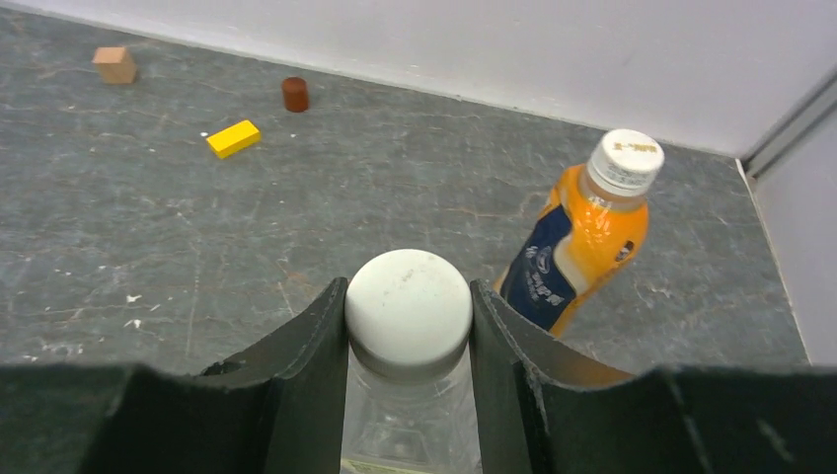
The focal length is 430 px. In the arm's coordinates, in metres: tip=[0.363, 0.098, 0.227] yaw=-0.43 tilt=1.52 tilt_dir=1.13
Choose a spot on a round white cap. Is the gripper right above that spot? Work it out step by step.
Round white cap: pixel (408, 293)
Spot straight below the gripper: (411, 286)
Error right in the picture: about -0.003 m
Error up in the picture: about -0.013 m
Picture right, in the arm's axes = (cos(yaw), sin(yaw)) = (cos(-0.43), sin(-0.43)) = (0.909, -0.417)
Picture up, in the arm's axes = (-sin(yaw), cos(yaw)) = (0.417, 0.909)
Move = error right * picture right + error up * picture up = -0.003 * (0.909, -0.417) + (-0.013) * (0.417, 0.909) = (-0.008, -0.011) m
New position = tip + move = (0.363, 0.098) + (-0.008, -0.011) = (0.355, 0.087) m
Length of the move = sqrt((-0.008)^2 + (-0.011)^2) = 0.014 m
Lined up (within 0.02 m)? 0.014 < 0.02, so yes
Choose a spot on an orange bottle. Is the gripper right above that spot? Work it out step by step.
Orange bottle: pixel (585, 239)
Spot straight below the gripper: (411, 286)
Error right in the picture: about 0.093 m
Error up in the picture: about 0.054 m
Picture right, in the arm's axes = (cos(yaw), sin(yaw)) = (cos(-0.43), sin(-0.43)) = (0.909, -0.417)
Picture up, in the arm's axes = (-sin(yaw), cos(yaw)) = (0.417, 0.909)
Move = error right * picture right + error up * picture up = 0.093 * (0.909, -0.417) + 0.054 * (0.417, 0.909) = (0.107, 0.010) m
New position = tip + move = (0.363, 0.098) + (0.107, 0.010) = (0.470, 0.108) m
Length of the move = sqrt(0.107^2 + 0.010^2) = 0.107 m
Lined up (within 0.02 m)? 0.107 >= 0.02, so no
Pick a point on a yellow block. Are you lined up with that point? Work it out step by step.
Yellow block: pixel (236, 137)
Spot straight below the gripper: (411, 286)
Error right in the picture: about -0.175 m
Error up in the picture: about 0.283 m
Picture right, in the arm's axes = (cos(yaw), sin(yaw)) = (cos(-0.43), sin(-0.43)) = (0.909, -0.417)
Picture up, in the arm's axes = (-sin(yaw), cos(yaw)) = (0.417, 0.909)
Move = error right * picture right + error up * picture up = -0.175 * (0.909, -0.417) + 0.283 * (0.417, 0.909) = (-0.041, 0.330) m
New position = tip + move = (0.363, 0.098) + (-0.041, 0.330) = (0.322, 0.428) m
Length of the move = sqrt((-0.041)^2 + 0.330^2) = 0.333 m
Lined up (within 0.02 m)? 0.333 >= 0.02, so no
